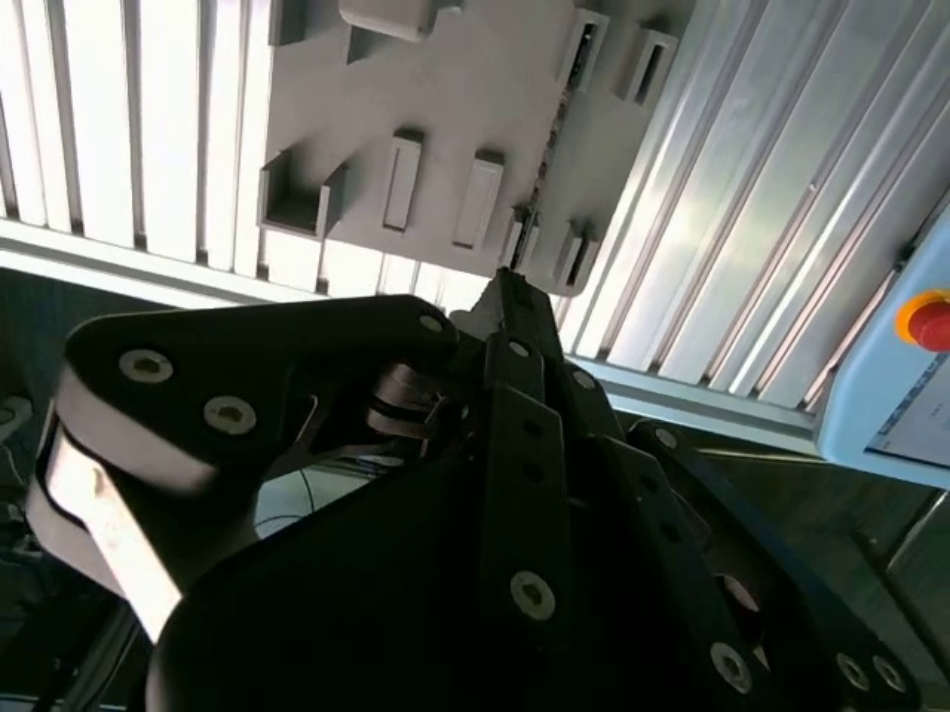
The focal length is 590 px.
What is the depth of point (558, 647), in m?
0.063
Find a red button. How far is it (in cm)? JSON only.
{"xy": [928, 327], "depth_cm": 33.9}
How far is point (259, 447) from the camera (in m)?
0.075
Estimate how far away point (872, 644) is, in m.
0.089
